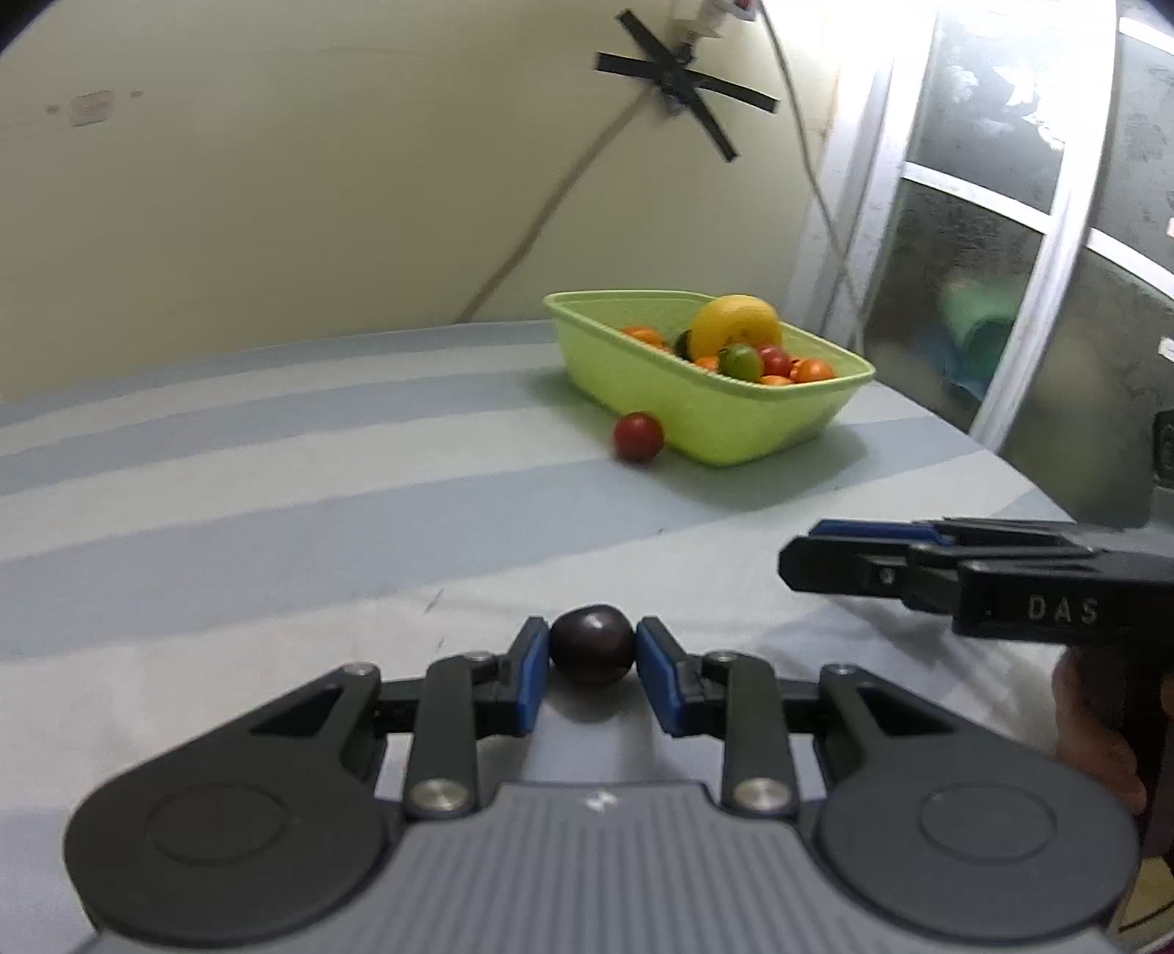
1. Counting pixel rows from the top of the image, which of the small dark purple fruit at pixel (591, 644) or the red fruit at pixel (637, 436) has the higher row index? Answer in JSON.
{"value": "the small dark purple fruit"}
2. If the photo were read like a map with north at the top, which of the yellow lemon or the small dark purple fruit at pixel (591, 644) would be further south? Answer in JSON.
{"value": "the small dark purple fruit"}
